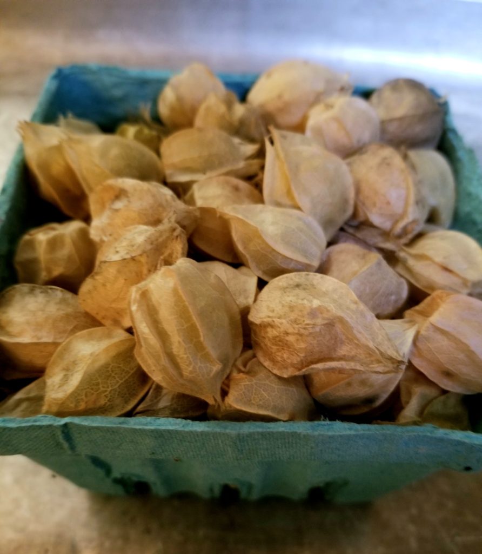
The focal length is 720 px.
| the wrinkled husk skin at column 186, row 329 camera depth | 13.8 cm |
| the spot at column 151, row 169 camera depth | 18.5 cm |
| the spot at column 45, row 439 camera depth | 13.5 cm |
| the spot at column 151, row 190 camera depth | 16.2 cm |
| the spot at column 16, row 272 camera depth | 17.2 cm |
| distance between the wrinkled husk skin at column 186, row 329 and the spot at column 45, row 439 | 3.4 cm |
| direct distance the spot at column 16, row 272–the spot at column 151, row 169 | 4.3 cm |
